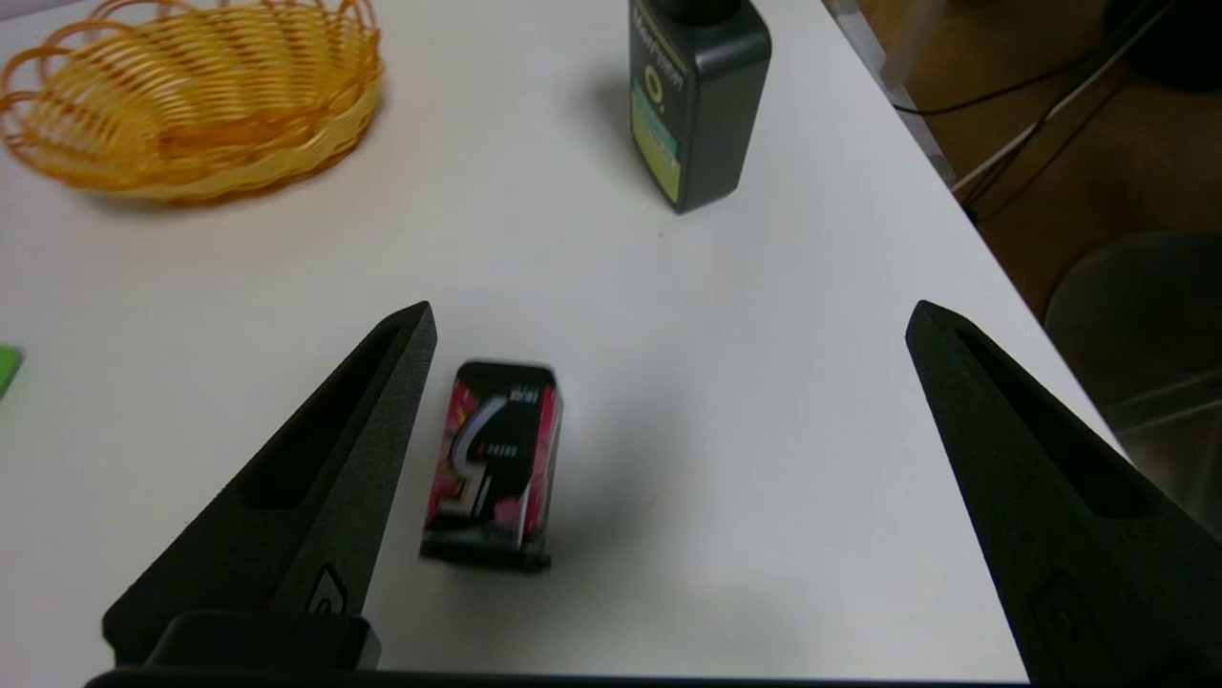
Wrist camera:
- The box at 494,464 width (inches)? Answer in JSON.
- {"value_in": 1.7}
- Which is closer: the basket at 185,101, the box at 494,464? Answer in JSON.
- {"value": "box"}
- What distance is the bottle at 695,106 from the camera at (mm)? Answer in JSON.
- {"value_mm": 237}
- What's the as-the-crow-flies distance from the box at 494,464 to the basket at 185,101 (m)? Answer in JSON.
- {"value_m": 0.274}
